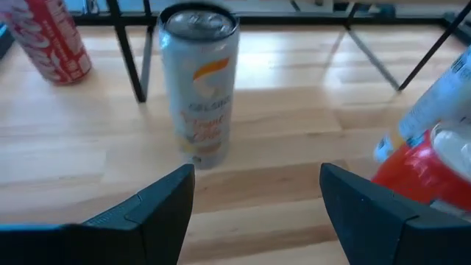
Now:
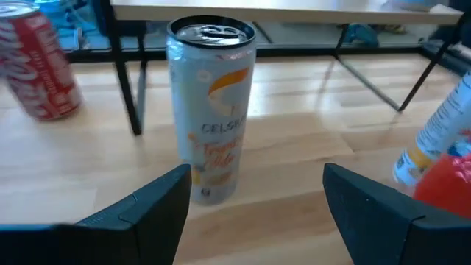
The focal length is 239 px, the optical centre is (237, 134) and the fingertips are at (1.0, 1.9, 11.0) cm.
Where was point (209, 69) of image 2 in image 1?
[193, 59]
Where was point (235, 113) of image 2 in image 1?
[218, 96]
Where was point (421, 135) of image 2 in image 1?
[403, 119]
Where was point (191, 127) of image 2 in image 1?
[181, 106]
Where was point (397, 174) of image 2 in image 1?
[377, 154]
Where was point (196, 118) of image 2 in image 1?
[184, 98]
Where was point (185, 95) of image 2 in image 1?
[174, 79]
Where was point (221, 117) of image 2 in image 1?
[205, 99]
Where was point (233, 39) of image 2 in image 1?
[217, 30]
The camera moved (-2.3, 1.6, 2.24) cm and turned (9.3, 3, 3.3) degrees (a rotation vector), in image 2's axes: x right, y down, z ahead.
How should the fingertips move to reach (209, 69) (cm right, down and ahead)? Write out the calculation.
In image 1: (193, 59)
Lens distortion: small
Corrected for the turn = (193, 59) rotated by (-9.3, -3, -3.3) degrees = (179, 102)
Parallax in y = 102 - 69 = 33 px
Pixels from centre = 102 - 134 = -32 px
Depth = (focal length * move down - pixels from centre * move ahead) / parallax = (239 * 1.6 - (-32) * 2.24) / 33 = (382.4 - (-71.68)) / 33 = 454.08 / 33 = 13.8 cm
Right of the camera = (x - centre x) * depth / focal length = (209 - 237) * 13.8 / 239 = -1.6 cm
Down from the camera = (y - centre y) * depth / focal length = (69 - 134) * 13.8 / 239 = -3.8 cm
From the fingertips = (right, down, depth) - fingertips = (-1.6, -3.8, 13.8) - (1.0, 1.9, 11.0) = (-2.6, -5.7, 2.8) cm
If I closed now, would that point be between the fingertips? no
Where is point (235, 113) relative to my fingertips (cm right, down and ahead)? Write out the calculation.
In image 1: (218, 96)
Lens distortion: small
Corrected for the turn = (218, 96) rotated by (-9.3, -3, -3.3) degrees = (205, 136)
Parallax in x = 205 - 235 = -30 px
Pixels from centre = 205 - 237 = -32 px
Depth = (focal length * move right - pixels from centre * move ahead) / parallax = (239 * (-2.3) - (-32) * 2.24) / (-30) = (-549.7 - (-71.68)) / (-30) = -478.02 / (-30) = 15.9 cm
Right of the camera = (x - centre x) * depth / focal length = (235 - 237) * 15.9 / 239 = -0.1 cm
Down from the camera = (y - centre y) * depth / focal length = (113 - 134) * 15.9 / 239 = -1.4 cm
From the fingertips = (right, down, depth) - fingertips = (-0.1, -1.4, 15.9) - (1.0, 1.9, 11.0) = (-1.1, -3.3, 4.9) cm
If I closed now, would that point be between the fingertips? no
